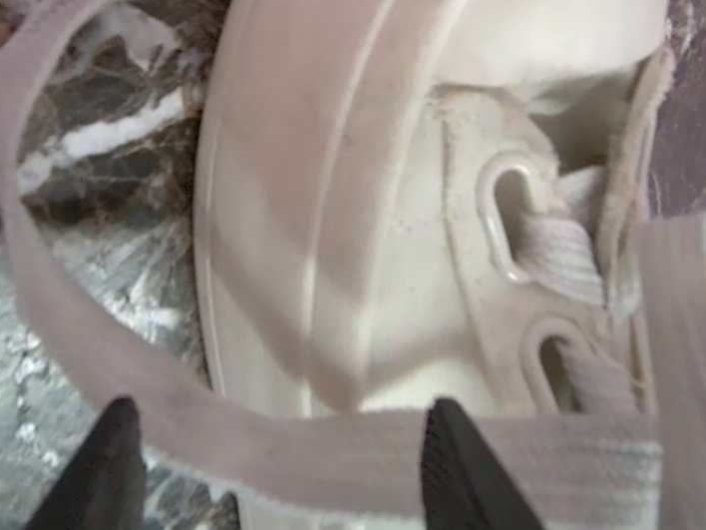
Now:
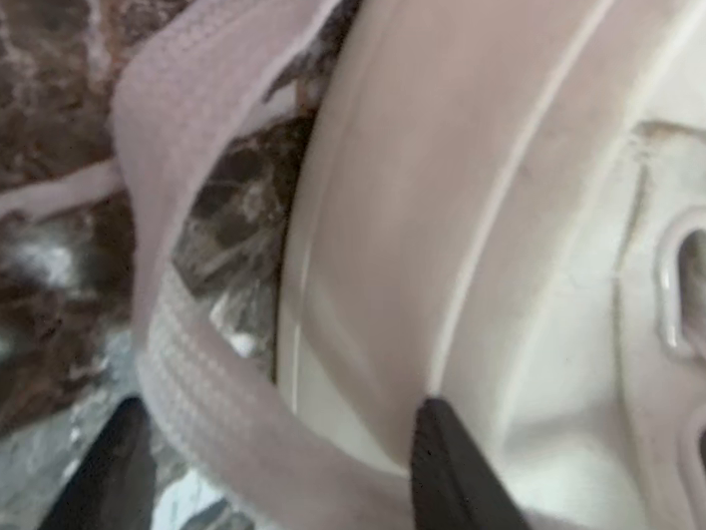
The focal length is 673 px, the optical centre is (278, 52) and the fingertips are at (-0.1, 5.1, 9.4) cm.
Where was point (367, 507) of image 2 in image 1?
[274, 445]
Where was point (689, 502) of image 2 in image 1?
[534, 401]
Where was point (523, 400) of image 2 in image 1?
[377, 329]
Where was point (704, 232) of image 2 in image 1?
[517, 172]
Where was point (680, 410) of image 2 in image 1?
[521, 326]
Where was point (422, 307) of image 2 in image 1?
[288, 261]
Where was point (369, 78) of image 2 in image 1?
[234, 78]
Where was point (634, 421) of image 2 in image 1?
[482, 339]
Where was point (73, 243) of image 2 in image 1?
out of view
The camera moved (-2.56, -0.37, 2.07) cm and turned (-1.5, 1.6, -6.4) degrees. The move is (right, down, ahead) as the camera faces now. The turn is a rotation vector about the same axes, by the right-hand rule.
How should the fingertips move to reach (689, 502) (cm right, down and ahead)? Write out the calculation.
Match in image 1: (534, 401)
Lens distortion: small
Without the rotation = (534, 401) rotated by (1.5, -1.6, 6.4) degrees = (471, 400)
Disparity in x = 471 - 689 = -218 px
Pixels from centre = 471 - 278 = 193 px
Depth = (focal length · move right - pixels from centre · move ahead) / disparity = (673 · (-2.56) - 193 · 2.07) / (-218) = (-1722.88 - 399.51) / (-218) = -2122.39 / (-218) = 9.7 cm
Right of the camera ≈ 6.0 cm
Down from the camera ≈ 6.1 cm
Offset = (right, down, depth) - fingertips = (6.0, 6.1, 9.7) - (-0.1, 5.1, 9.4) = (6.1, 1.0, 0.3) cm
Between the fingers? no
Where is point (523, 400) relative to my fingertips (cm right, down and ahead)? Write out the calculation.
Match in image 1: (377, 329)
Lens distortion: small
Without the rotation = (377, 329) rotated by (1.5, -1.6, 6.4) degrees = (327, 316)
Disparity in x = 327 - 523 = -196 px
Pixels from centre = 327 - 278 = 49 px
Depth = (focal length · move right - pixels from centre · move ahead) / disparity = (673 · (-2.56) - 49 · 2.07) / (-196) = (-1722.88 - 101.43) / (-196) = -1824.31 / (-196) = 9.3 cm
Right of the camera ≈ 3.4 cm
Down from the camera ≈ 4.5 cm
Offset = (right, down, depth) - fingertips = (3.4, 4.5, 9.3) - (-0.1, 5.1, 9.4) = (3.5, -0.6, -0.1) cm
Between the fingers? maybe
